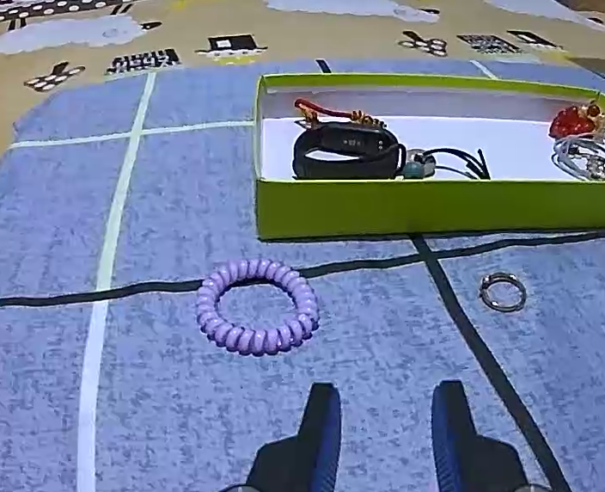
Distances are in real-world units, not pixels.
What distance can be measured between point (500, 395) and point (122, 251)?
19.0cm

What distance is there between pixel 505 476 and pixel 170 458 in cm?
12.4

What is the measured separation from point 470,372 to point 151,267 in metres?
0.154

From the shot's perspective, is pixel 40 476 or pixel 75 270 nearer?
pixel 40 476

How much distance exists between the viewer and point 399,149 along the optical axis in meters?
0.306

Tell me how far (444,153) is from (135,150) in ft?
0.684

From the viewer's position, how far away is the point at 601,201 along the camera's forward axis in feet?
0.862

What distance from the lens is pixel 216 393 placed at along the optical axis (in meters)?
0.192

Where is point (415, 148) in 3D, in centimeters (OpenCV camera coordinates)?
(7.4, -6.5, 34.3)

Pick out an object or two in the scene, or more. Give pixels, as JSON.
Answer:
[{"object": "black band", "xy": [345, 152]}, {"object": "purple coil tie", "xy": [259, 307]}, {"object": "ring", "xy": [504, 292]}]

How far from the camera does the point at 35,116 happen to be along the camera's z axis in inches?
15.45

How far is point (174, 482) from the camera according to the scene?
162 millimetres

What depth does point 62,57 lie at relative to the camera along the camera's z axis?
73.3 cm

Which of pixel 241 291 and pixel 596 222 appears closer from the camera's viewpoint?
pixel 241 291

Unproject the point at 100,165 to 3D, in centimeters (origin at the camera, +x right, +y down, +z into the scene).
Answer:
(-13.4, -5.2, 32.8)

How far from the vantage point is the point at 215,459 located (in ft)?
0.555

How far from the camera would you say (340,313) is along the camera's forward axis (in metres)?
0.226

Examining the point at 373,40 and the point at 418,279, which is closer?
the point at 418,279
